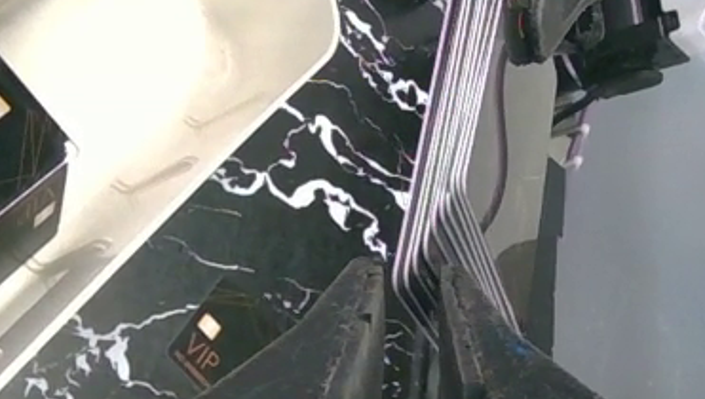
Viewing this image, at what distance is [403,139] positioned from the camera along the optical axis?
546mm

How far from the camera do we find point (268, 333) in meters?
0.433

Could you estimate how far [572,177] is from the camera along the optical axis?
700mm

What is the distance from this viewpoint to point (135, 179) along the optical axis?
387 millimetres

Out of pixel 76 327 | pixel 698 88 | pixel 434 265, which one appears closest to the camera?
pixel 434 265

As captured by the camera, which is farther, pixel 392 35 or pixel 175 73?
pixel 392 35

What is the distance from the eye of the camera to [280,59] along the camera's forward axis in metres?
0.421

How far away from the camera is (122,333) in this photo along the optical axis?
1.236 feet

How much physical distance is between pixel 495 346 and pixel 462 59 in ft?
0.245

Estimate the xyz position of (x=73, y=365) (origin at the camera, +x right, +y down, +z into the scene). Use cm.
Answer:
(-11.7, 7.0, 35.8)

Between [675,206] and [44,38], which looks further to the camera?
[675,206]

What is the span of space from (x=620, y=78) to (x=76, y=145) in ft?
1.253

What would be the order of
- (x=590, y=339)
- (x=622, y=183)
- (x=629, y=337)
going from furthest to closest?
(x=622, y=183), (x=629, y=337), (x=590, y=339)

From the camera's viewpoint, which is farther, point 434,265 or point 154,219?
point 154,219

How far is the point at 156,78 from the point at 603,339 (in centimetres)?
44.1

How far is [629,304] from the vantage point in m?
0.724

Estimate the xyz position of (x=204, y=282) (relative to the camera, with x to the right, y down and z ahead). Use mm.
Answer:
(-72, 40, 412)

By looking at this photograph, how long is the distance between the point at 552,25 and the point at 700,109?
0.859 m

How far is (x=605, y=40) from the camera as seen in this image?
570 mm

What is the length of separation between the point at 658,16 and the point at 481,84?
1.427 ft

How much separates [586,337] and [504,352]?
593 mm

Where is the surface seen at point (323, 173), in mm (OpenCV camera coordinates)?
(-16, -15, 487)

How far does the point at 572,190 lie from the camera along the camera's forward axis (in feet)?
2.279
